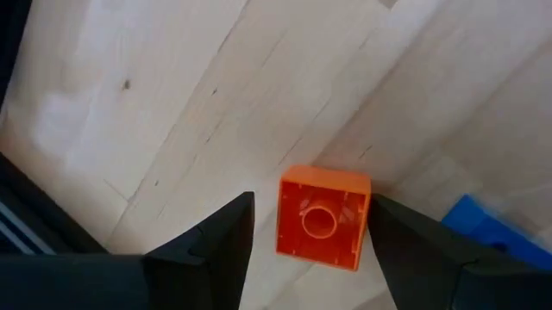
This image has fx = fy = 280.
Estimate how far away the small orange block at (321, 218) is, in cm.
11.1
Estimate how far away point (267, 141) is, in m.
0.124
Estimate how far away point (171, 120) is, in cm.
13.6
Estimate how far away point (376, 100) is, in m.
0.107
